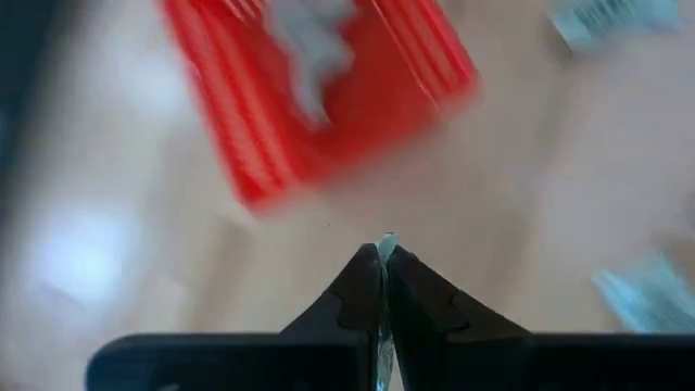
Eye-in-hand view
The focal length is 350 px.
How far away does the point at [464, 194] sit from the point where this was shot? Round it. 19 centimetres.
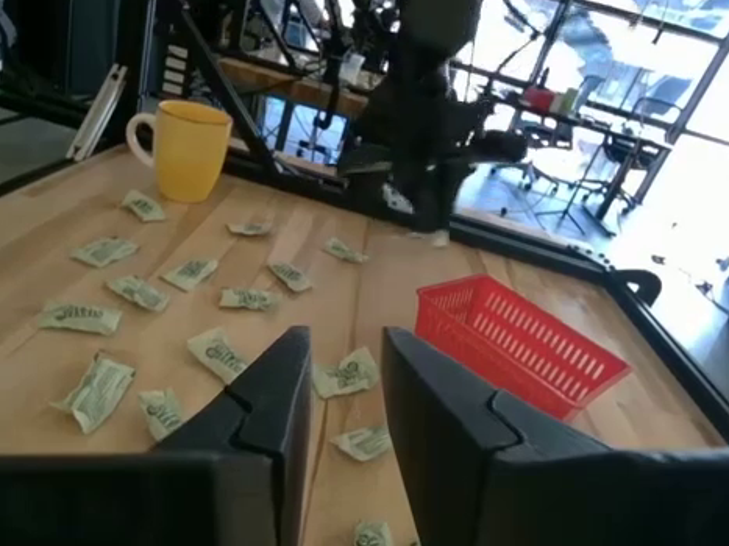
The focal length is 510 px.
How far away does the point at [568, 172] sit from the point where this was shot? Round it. 436 centimetres.
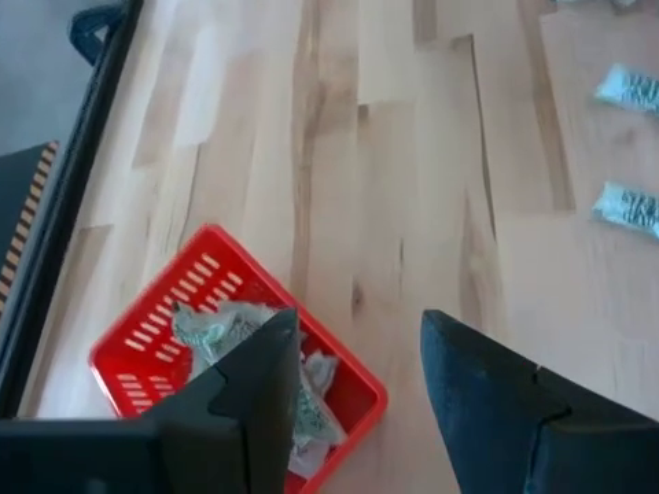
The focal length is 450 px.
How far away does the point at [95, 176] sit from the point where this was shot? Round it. 42 centimetres.
